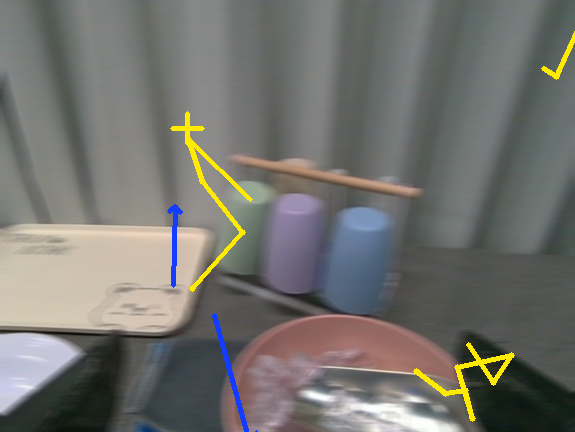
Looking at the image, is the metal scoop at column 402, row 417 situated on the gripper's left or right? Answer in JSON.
{"answer": "right"}
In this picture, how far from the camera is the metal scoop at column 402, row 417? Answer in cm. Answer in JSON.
{"answer_cm": 30.7}
